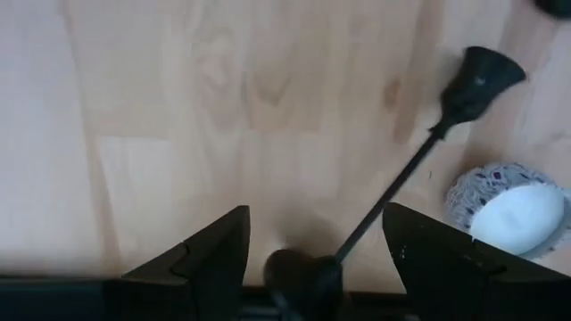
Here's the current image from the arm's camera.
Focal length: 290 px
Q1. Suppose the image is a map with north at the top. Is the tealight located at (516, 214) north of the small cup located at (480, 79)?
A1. No

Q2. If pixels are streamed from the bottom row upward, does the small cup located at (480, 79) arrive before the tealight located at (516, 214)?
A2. No

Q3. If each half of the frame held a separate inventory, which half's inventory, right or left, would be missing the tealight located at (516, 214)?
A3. Left

